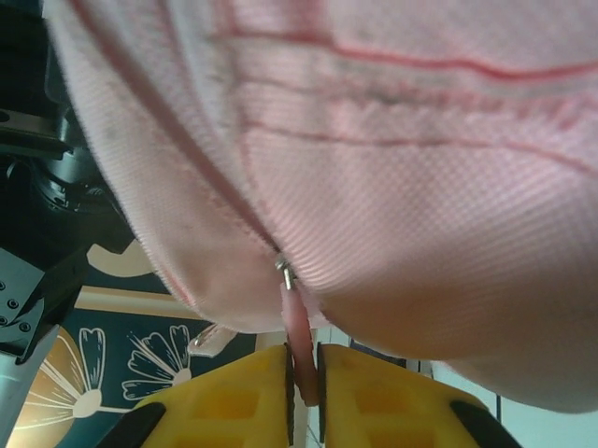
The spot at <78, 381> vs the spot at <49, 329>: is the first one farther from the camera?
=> yes
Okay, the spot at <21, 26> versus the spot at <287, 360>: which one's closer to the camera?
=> the spot at <287, 360>
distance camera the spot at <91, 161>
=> around 0.180m
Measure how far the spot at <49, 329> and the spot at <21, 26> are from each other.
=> around 0.194m
